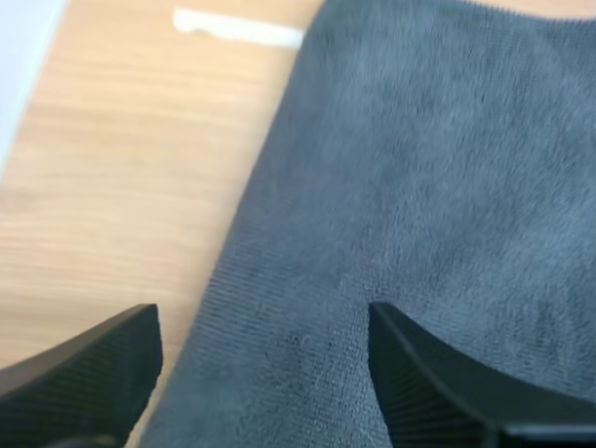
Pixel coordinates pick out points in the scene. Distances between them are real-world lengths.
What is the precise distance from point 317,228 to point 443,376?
0.316 feet

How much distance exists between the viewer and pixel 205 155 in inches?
7.09

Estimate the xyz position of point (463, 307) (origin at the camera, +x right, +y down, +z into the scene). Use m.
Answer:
(0.069, 0.035, 0.155)

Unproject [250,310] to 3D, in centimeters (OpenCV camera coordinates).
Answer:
(-1.9, 3.4, 15.1)

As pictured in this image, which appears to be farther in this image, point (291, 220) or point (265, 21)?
point (265, 21)

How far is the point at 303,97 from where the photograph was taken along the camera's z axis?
0.571 ft

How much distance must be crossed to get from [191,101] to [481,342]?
171 mm

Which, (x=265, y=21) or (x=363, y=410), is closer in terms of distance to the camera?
(x=363, y=410)

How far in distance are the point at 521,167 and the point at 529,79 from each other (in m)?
0.048

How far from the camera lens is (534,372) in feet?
0.493

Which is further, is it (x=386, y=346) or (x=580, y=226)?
(x=580, y=226)

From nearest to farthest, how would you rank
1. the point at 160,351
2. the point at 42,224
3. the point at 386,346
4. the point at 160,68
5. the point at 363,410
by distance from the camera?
the point at 386,346
the point at 160,351
the point at 363,410
the point at 42,224
the point at 160,68

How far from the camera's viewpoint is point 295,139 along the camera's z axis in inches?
6.60

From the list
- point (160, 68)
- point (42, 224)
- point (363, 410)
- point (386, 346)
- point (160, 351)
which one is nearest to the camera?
point (386, 346)

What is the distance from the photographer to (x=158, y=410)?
141 millimetres

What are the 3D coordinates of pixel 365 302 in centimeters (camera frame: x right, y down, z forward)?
(2.7, 3.2, 15.4)

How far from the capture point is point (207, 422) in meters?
0.141

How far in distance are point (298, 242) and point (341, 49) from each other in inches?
3.81

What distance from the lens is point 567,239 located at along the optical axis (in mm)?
165

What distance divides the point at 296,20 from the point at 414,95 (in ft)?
0.259

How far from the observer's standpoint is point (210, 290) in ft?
0.497

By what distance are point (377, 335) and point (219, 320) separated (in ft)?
0.224

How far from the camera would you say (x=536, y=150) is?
17.3cm
